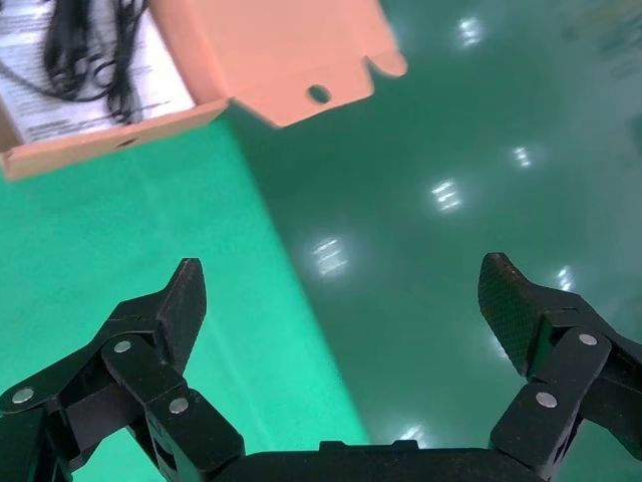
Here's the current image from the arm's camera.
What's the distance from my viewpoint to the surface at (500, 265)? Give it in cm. 13.8
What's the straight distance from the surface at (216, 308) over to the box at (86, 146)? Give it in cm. 17.0
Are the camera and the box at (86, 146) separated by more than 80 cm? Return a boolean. False
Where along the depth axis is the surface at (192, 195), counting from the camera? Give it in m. 0.400
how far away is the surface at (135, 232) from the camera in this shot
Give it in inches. 14.4
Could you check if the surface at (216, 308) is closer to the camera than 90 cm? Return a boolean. True
